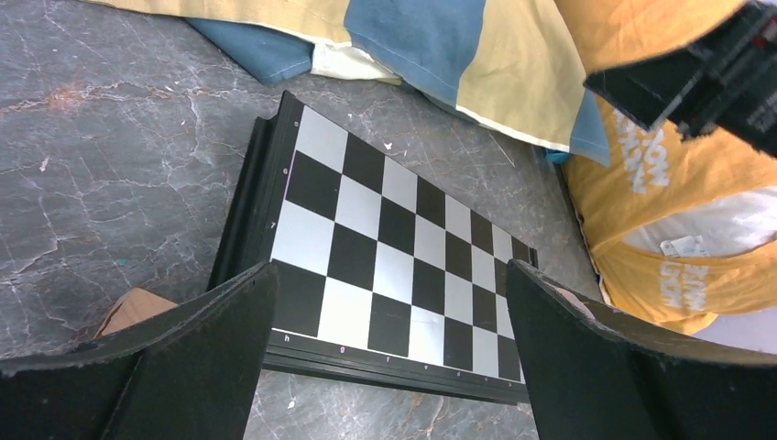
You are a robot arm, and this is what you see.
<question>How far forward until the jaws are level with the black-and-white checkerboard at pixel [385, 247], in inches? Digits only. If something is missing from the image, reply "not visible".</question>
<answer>3.0</answer>
